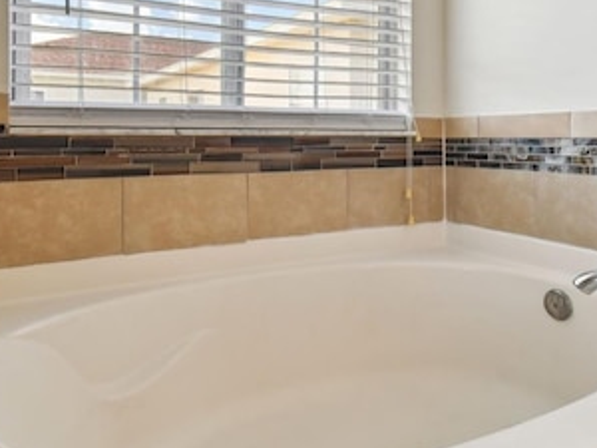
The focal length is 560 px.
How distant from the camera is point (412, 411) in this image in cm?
151

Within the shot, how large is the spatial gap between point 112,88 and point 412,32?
967 millimetres

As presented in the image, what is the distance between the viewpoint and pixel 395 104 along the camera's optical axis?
5.93 ft

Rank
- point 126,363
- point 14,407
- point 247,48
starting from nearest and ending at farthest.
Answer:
point 14,407 → point 126,363 → point 247,48

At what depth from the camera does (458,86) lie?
178 cm

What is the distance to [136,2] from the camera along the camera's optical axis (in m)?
1.40

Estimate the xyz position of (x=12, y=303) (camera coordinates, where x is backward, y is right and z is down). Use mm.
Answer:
(-1333, -645, 171)

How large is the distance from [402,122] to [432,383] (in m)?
0.79

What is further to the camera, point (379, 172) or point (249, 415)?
point (379, 172)

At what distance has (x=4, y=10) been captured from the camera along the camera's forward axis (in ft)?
4.21

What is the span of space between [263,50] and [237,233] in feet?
1.74

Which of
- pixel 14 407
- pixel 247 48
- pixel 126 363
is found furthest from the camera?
pixel 247 48

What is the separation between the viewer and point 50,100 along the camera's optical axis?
137 centimetres

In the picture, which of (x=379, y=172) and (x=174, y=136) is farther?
(x=379, y=172)

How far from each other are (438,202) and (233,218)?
721 millimetres

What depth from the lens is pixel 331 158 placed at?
1689 millimetres

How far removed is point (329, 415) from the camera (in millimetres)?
1473

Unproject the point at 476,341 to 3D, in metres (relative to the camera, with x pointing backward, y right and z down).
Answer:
(-1.56, 0.49, 0.31)

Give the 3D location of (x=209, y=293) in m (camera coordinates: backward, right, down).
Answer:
(-1.42, -0.21, 0.16)

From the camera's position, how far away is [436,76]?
71.6 inches

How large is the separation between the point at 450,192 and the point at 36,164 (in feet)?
4.08

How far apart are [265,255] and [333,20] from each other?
750 millimetres

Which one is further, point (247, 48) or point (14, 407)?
point (247, 48)
